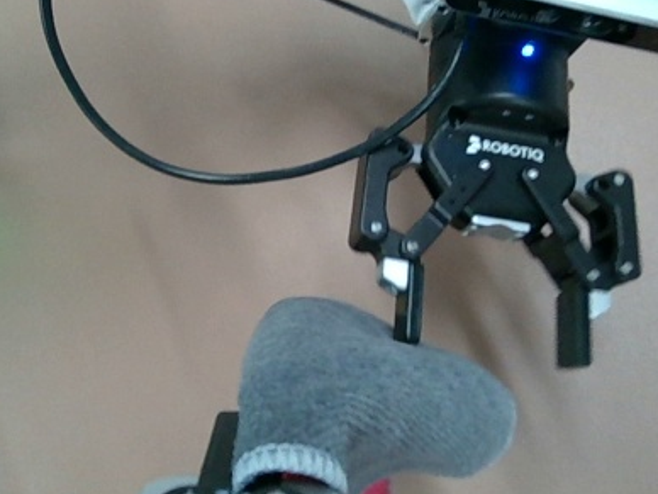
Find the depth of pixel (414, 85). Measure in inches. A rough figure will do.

23 in

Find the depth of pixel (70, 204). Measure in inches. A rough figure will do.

25 in

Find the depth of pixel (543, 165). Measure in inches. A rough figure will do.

13 in

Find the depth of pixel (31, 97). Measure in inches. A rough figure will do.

26 in

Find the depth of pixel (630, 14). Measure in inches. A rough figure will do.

11 in

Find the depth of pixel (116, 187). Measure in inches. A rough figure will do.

25 in

